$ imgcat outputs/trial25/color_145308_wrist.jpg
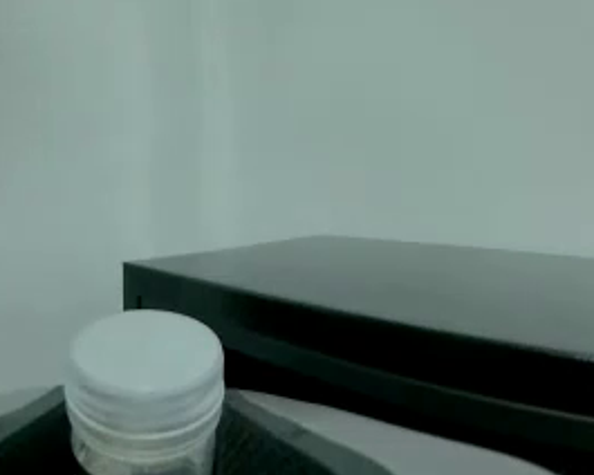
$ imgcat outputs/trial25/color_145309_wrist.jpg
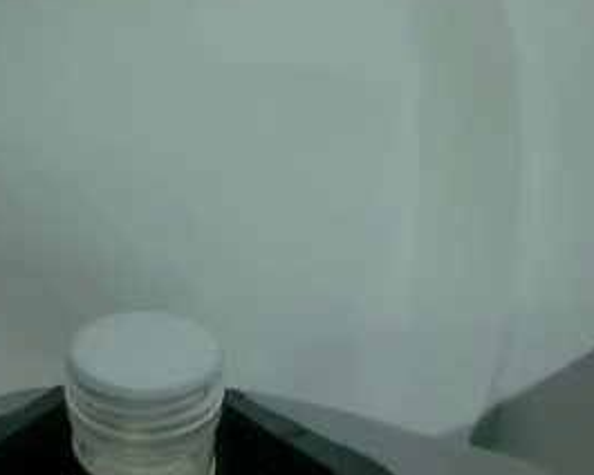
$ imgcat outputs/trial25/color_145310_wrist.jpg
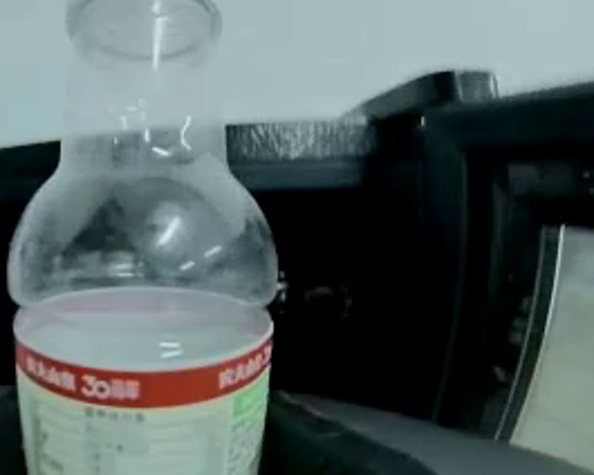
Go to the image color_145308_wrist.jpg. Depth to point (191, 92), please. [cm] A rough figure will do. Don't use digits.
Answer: Fifty-four centimetres.
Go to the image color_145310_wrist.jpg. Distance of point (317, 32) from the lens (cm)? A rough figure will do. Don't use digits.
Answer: Forty-eight centimetres.
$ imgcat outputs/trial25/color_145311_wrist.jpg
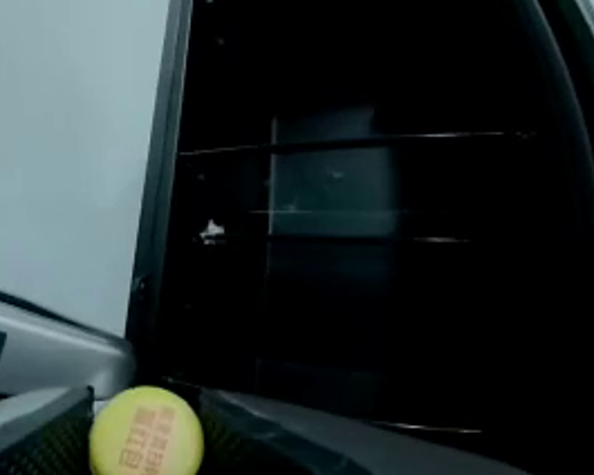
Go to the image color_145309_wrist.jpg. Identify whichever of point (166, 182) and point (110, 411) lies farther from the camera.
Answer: Point (166, 182).
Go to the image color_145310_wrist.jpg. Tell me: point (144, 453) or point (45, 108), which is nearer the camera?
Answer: Point (144, 453).
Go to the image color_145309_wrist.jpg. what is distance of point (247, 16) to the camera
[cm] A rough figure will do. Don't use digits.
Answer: Thirty-three centimetres.
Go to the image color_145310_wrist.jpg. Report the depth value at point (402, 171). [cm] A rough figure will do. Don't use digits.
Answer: Seventeen centimetres.
